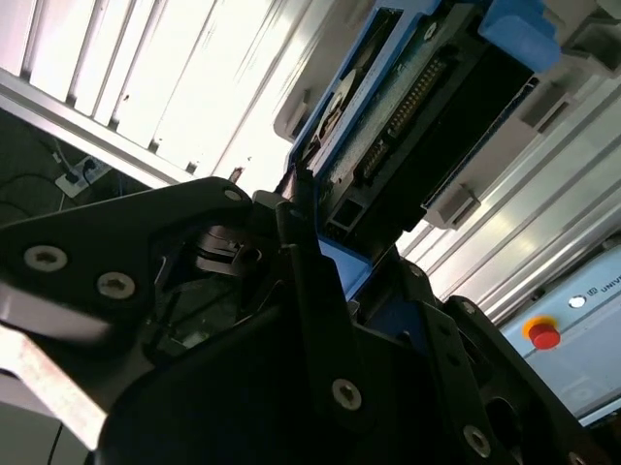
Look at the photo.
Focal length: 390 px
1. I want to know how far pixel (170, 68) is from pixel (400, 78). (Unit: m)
Approximately 0.276 meters
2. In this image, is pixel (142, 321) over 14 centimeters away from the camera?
No
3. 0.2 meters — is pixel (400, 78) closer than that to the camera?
Yes
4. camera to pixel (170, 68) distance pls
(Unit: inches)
Approximately 13.1 inches
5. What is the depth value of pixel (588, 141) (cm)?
Approximately 35.6 centimeters
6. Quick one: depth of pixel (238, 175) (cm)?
Approximately 38.7 centimeters
